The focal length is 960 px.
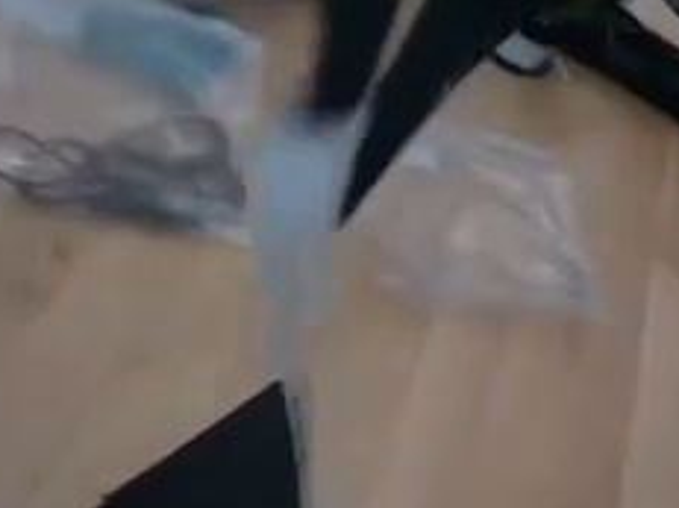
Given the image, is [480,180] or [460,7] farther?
[480,180]

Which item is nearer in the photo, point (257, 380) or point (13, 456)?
point (13, 456)

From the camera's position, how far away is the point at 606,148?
0.69m

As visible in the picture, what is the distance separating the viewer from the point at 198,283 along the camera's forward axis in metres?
0.48

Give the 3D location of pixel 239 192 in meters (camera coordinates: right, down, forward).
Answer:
(-0.053, -0.034, 0.529)

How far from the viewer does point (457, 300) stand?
54.1 cm

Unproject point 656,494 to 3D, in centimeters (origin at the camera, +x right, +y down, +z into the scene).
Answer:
(17.5, 13.3, 50.8)

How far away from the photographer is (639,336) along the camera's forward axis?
582 millimetres

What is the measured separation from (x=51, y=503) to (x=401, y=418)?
0.559 feet

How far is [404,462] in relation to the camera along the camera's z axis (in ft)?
1.52

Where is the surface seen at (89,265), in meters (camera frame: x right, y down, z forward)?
(-0.117, 0.006, 0.466)

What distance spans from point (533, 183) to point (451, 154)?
0.206 feet

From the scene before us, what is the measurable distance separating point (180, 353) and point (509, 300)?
0.20 metres

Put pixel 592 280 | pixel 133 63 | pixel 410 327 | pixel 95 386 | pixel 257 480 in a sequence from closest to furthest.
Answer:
pixel 257 480, pixel 95 386, pixel 410 327, pixel 133 63, pixel 592 280

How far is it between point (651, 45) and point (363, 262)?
0.39m

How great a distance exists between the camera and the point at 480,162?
2.057 ft

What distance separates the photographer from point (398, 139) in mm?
189

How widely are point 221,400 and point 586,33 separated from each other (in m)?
0.47

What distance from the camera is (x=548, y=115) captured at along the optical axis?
688mm

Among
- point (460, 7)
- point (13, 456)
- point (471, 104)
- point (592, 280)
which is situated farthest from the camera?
point (471, 104)

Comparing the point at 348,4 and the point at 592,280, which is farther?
the point at 592,280

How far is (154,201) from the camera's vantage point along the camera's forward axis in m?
0.50

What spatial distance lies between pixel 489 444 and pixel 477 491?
0.03 meters
